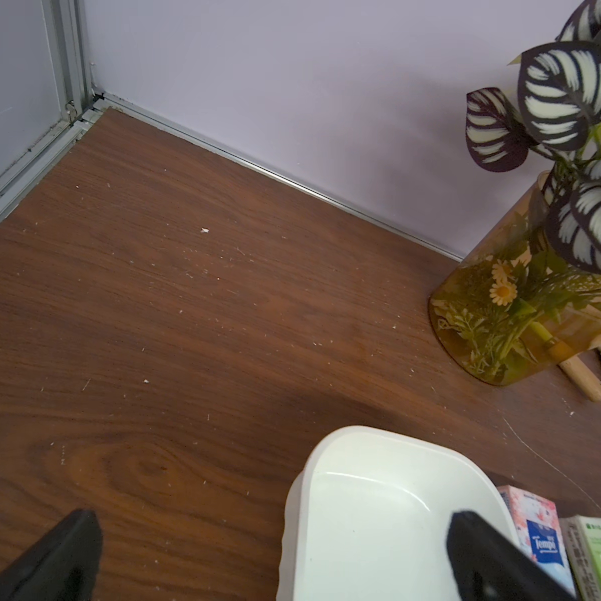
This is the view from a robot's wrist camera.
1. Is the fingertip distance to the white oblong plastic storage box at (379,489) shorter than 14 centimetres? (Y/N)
N
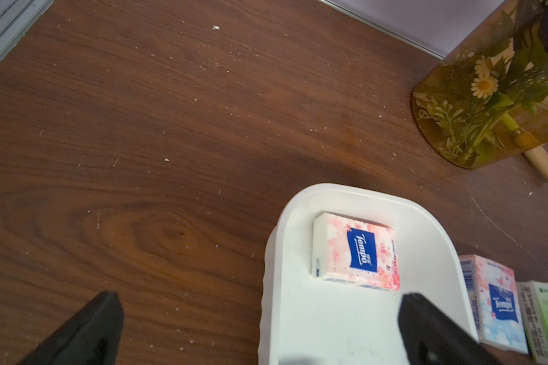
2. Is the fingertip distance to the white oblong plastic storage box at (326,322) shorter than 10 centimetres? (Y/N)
N
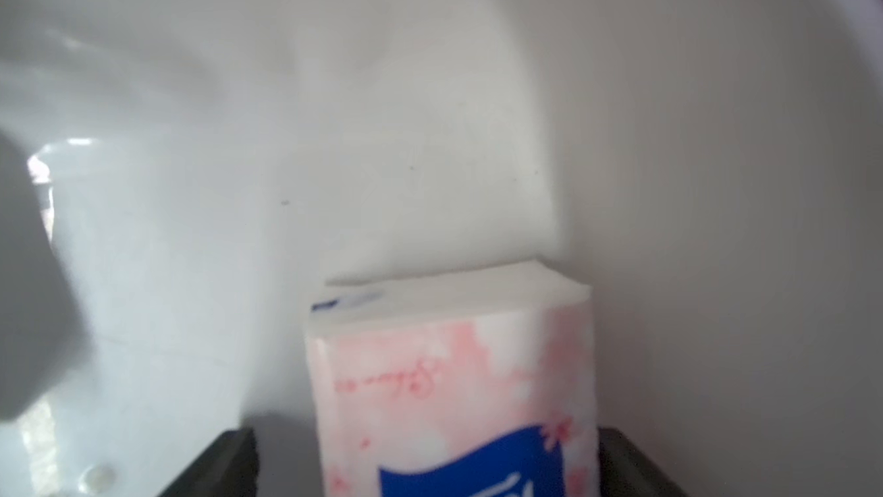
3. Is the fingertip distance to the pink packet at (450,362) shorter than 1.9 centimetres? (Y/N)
N
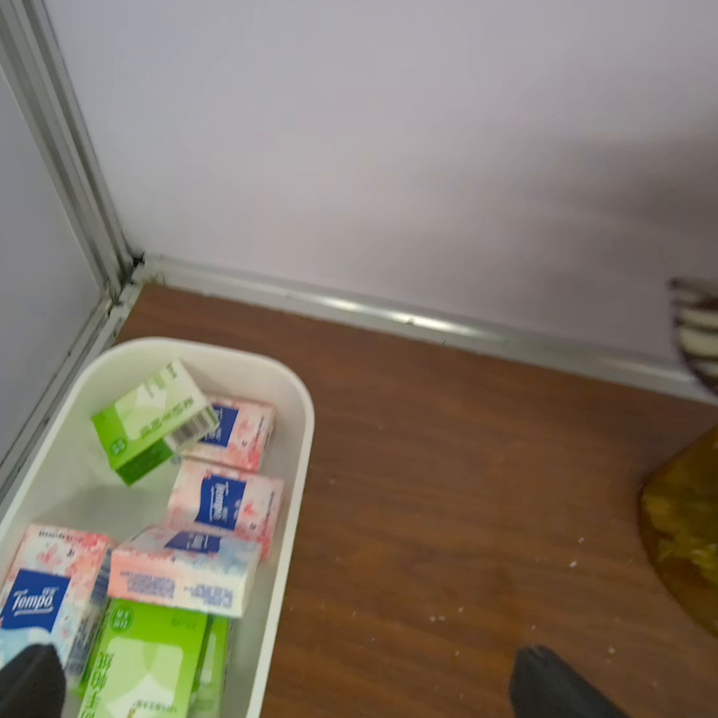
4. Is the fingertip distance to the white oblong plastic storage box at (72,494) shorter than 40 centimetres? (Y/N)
Y
